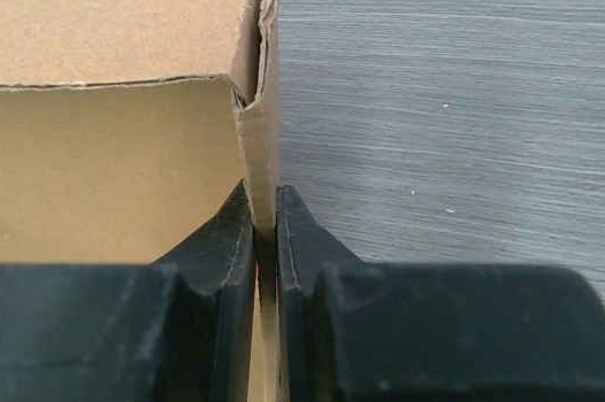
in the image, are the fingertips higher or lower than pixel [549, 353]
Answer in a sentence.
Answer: In the image, the fingertips appear higher than pixel [549, 353].
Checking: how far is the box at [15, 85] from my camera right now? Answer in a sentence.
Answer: The box at [15, 85] appears at a camera distance of 0.093 meters.
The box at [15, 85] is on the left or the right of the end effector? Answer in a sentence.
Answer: Compared with the jaws, the box at [15, 85] is off to the left.
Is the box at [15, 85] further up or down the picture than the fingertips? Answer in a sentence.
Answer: In the picture, the box at [15, 85] appears further up.
